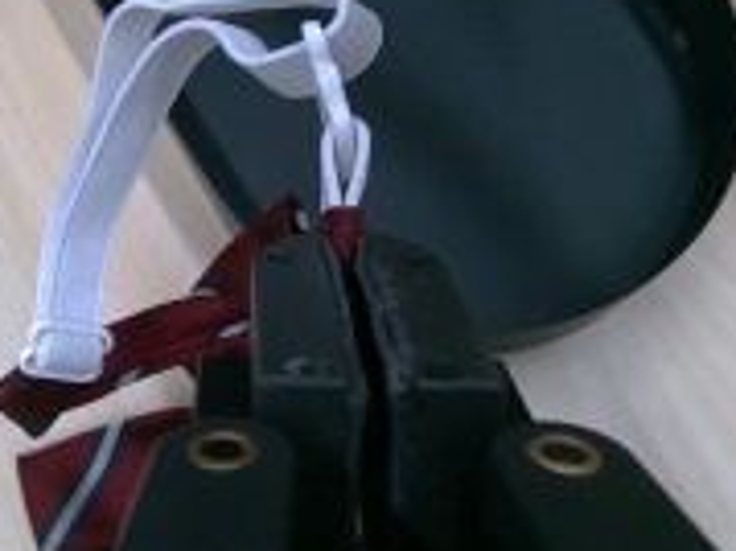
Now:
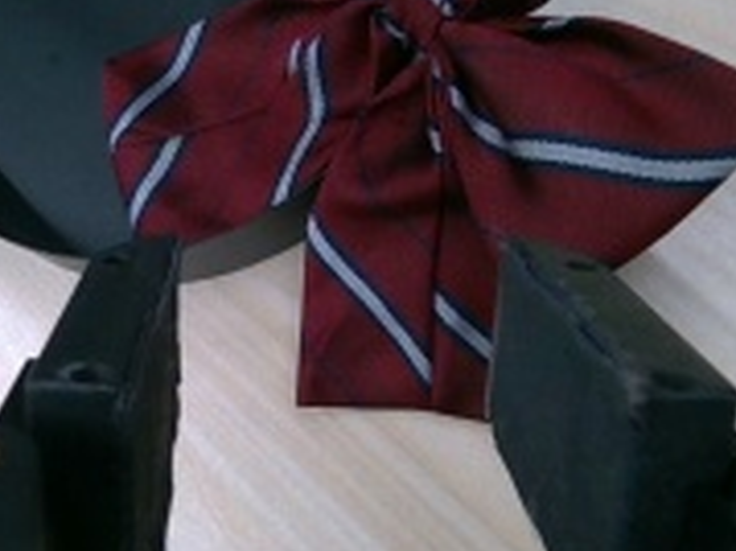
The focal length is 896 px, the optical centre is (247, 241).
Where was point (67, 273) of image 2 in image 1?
hidden
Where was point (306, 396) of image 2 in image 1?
hidden
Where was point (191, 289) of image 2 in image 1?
hidden
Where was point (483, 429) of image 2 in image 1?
hidden
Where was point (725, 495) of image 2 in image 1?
on the gripper
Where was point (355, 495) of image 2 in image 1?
out of view
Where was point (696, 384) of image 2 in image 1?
on the gripper
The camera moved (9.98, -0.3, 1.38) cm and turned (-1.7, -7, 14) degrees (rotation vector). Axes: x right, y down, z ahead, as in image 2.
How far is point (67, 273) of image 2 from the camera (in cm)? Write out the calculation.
Same point in image 1: hidden, so can't triangulate
Depth: about 23.8 cm
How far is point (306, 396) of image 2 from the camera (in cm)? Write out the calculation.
Same point in image 1: hidden, so can't triangulate
Depth: about 20.8 cm
